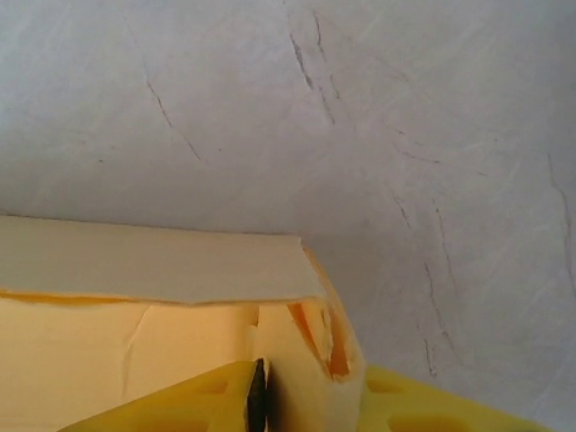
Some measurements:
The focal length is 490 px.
- distance camera the point at (257, 324)
Reply in plain English.
- The camera is 10.6 centimeters from the point at (257, 324).
- closer to camera: the point at (94, 382) or the point at (25, 237)? Reply in plain English.
- Closer: the point at (25, 237)
- Is it more than 18 centimeters from the camera to the point at (558, 307)?
- Nope
- What's the depth of the point at (528, 65) in this frame? Reply in plain English.
- 9.2 centimeters from the camera.
- What's the camera's distance to the point at (85, 356)? Reply in plain English.
- Estimated at 10.7 centimeters.
- how far away is the point at (435, 147) from the camera in this shot
Reply in plain English.
- Approximately 9.6 centimeters.
